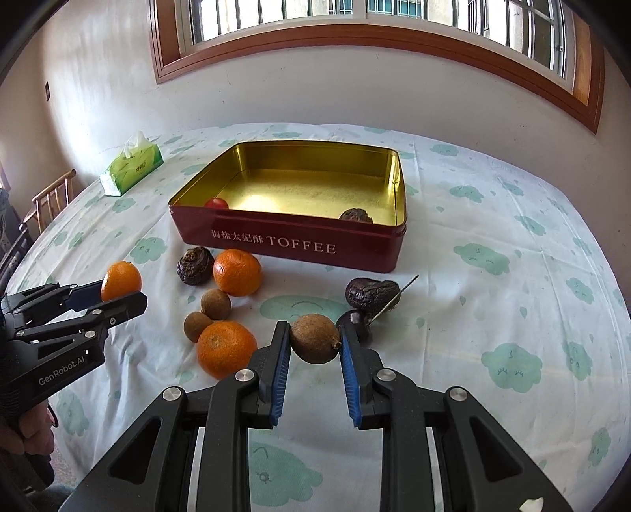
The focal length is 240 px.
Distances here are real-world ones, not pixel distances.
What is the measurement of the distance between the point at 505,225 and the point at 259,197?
33.7 cm

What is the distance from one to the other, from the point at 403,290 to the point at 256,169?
0.935 ft

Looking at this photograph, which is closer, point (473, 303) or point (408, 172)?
point (473, 303)

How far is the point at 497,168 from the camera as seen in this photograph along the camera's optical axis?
37.8 centimetres

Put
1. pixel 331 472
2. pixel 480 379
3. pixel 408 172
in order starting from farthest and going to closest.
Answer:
pixel 408 172
pixel 480 379
pixel 331 472

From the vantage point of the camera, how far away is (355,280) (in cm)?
17.5

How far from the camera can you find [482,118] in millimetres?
437

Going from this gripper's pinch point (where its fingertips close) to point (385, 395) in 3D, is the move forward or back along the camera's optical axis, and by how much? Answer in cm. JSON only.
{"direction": "back", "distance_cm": 5.9}

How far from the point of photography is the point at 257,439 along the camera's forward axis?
123 millimetres

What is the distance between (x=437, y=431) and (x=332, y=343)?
0.203 feet

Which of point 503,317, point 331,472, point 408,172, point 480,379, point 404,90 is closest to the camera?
point 331,472

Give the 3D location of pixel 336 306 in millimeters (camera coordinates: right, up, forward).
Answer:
(17, -31, 189)

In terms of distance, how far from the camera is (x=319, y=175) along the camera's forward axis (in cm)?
33.1

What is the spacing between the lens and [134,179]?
373 millimetres

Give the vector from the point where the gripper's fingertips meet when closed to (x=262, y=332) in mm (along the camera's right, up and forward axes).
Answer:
(-40, -13, 46)

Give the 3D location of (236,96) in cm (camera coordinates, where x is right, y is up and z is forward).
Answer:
(-25.6, 55.7, 61.5)

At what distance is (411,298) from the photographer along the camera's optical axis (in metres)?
0.190

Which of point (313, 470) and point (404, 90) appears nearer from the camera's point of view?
point (313, 470)

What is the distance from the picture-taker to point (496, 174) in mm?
361

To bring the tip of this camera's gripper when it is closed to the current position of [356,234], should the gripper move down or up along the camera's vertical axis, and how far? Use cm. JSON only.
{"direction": "up", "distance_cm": 6.2}

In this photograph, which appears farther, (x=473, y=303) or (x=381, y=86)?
(x=381, y=86)

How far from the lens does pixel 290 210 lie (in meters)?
0.276

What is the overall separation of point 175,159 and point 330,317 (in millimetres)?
506

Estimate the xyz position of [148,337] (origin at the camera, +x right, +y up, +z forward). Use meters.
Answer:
(-0.144, -0.061, 0.169)

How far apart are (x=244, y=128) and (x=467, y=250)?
0.573 metres

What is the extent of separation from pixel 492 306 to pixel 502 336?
0.102ft

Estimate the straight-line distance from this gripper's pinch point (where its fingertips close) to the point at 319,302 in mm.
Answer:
64
